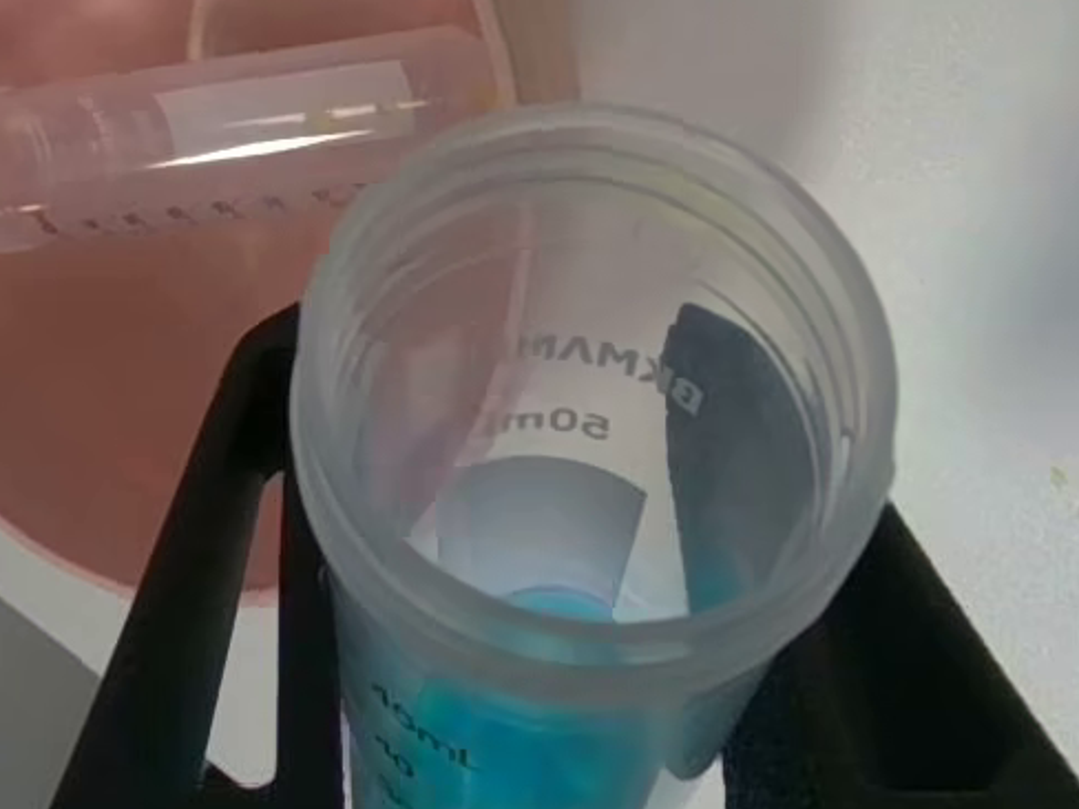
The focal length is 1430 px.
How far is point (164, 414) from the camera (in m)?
0.28
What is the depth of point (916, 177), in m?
0.23
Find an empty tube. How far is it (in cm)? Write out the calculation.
Location: (211, 140)
Edges: (201, 59), (223, 217)
Apparent size = √((223 - 201)² + (217 - 59)²) = 160 px
Physical size ≈ 2.8 cm
Depth = focal length × physical size / apparent size = 1430 × 2.8 / 160 = 25.0 cm
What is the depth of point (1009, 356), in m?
0.23
